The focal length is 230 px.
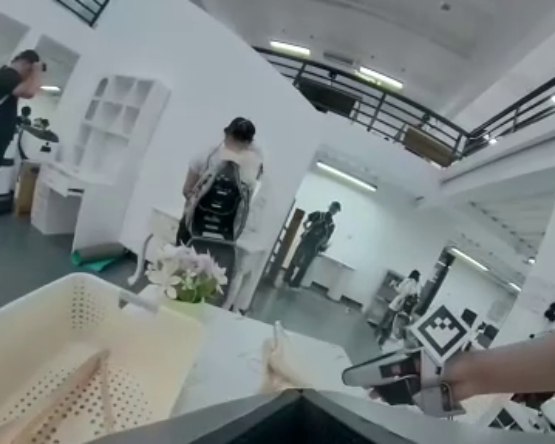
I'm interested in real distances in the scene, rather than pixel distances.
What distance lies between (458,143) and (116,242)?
5099mm

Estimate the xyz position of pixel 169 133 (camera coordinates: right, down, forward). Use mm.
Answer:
(-1132, -959, 2406)

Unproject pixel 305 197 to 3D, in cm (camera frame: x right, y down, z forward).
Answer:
(53.3, -48.7, 458.7)

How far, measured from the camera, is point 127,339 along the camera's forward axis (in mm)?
341

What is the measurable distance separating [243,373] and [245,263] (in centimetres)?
138.3

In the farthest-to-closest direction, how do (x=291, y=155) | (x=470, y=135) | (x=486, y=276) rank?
1. (x=486, y=276)
2. (x=470, y=135)
3. (x=291, y=155)

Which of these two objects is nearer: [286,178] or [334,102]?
[286,178]

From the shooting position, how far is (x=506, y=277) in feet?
12.566

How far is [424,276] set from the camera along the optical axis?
13.517ft

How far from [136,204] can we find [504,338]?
3.447 meters

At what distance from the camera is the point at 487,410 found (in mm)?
786

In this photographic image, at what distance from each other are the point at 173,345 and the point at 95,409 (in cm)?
16.3

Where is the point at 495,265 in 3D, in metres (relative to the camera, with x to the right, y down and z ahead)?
(4.832, 0.712, 3.933)

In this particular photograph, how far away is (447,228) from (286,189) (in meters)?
3.857

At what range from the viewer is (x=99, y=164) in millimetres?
2423

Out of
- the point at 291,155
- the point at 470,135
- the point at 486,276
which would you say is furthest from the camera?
the point at 486,276

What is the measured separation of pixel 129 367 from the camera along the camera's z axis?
0.334m

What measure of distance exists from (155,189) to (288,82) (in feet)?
5.541

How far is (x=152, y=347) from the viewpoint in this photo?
0.343 meters

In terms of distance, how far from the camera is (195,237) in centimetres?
125.0

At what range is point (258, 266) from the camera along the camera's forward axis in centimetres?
214.8

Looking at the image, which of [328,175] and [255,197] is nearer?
[255,197]

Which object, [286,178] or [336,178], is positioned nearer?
[286,178]
